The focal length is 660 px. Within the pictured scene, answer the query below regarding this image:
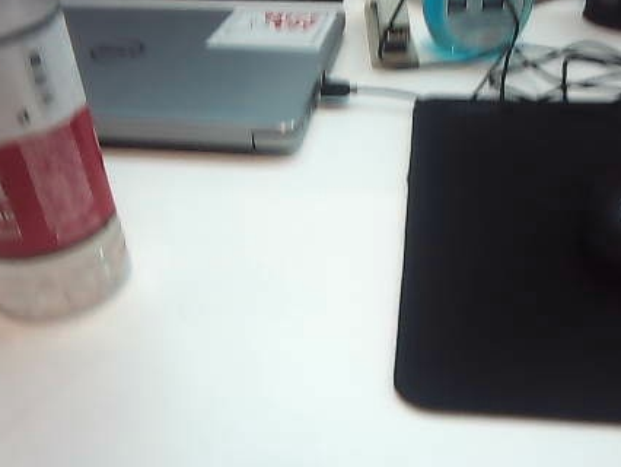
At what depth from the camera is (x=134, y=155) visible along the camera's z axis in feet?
1.435

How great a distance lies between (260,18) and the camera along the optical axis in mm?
577

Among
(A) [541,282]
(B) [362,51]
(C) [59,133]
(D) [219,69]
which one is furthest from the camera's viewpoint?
(B) [362,51]

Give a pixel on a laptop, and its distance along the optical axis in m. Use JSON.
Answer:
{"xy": [198, 72], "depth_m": 0.486}

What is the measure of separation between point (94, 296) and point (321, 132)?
0.198 m

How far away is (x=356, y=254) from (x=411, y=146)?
0.115m

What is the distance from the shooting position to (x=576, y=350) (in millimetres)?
270

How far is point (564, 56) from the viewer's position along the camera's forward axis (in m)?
0.535

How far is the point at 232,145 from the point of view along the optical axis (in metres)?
0.427

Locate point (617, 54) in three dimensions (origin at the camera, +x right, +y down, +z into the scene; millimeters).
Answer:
(247, -144, 525)

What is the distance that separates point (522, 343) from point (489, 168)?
14.7cm

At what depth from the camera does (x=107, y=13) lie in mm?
604

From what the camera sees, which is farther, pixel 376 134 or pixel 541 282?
pixel 376 134

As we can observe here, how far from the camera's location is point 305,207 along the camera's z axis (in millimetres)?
376

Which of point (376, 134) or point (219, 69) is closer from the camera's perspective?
point (376, 134)

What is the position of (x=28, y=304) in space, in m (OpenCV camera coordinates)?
(-0.126, 0.032, 0.307)

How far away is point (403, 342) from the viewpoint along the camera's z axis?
0.283m

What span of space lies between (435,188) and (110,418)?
213 mm
